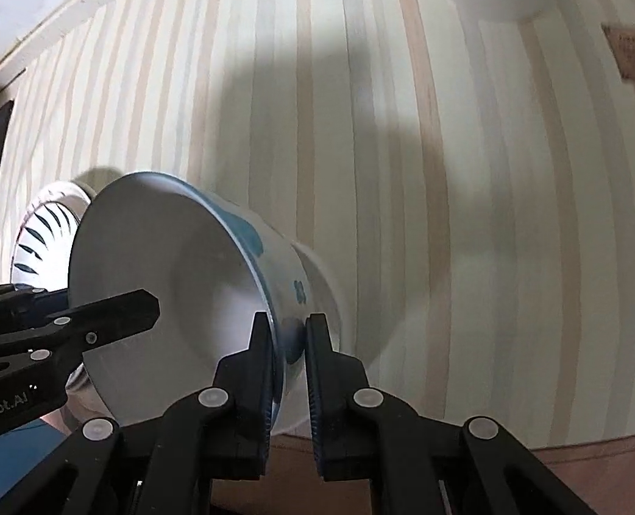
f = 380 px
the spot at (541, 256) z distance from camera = 18.7 cm
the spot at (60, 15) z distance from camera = 35.4 cm
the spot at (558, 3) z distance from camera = 18.0 cm
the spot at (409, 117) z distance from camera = 21.9 cm
